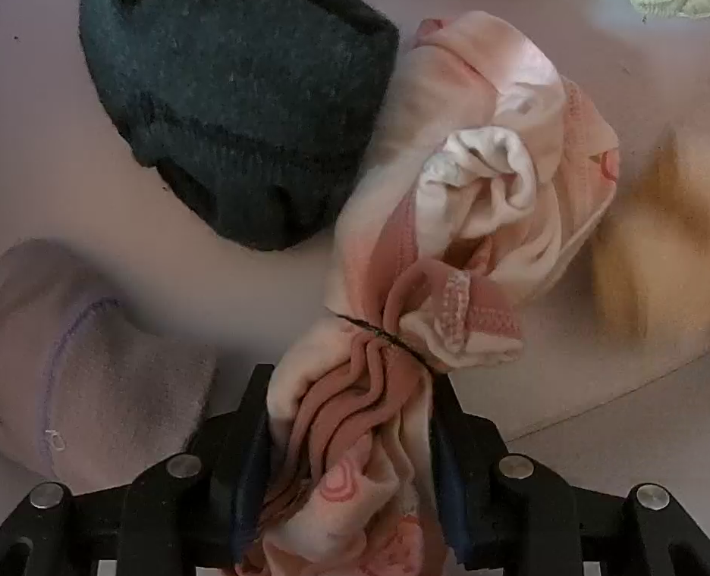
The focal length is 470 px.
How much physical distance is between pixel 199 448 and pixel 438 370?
0.053m

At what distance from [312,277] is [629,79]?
5.58 inches

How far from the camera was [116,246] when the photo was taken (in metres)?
0.139

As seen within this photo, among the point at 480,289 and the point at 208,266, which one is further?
the point at 208,266

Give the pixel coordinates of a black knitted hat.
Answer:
(236, 89)

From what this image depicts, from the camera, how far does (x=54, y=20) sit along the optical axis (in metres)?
0.123

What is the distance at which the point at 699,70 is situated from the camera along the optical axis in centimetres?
14.6

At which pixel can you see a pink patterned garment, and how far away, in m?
(503, 151), 0.091 m

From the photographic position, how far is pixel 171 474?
7.5cm

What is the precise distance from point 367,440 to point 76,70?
149 millimetres

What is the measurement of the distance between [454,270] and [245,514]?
0.206 ft

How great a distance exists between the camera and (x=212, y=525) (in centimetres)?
7.0

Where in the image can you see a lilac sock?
(76, 369)

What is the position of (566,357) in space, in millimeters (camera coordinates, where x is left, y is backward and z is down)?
(-75, -154, 26)

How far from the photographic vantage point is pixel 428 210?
3.67 inches

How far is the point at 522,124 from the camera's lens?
9.5cm

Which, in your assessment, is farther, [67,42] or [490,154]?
[67,42]

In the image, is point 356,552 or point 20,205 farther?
point 20,205

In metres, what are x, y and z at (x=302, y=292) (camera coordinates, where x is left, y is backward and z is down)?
(0.016, -0.145, 0.001)

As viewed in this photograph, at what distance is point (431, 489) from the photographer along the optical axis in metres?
0.096
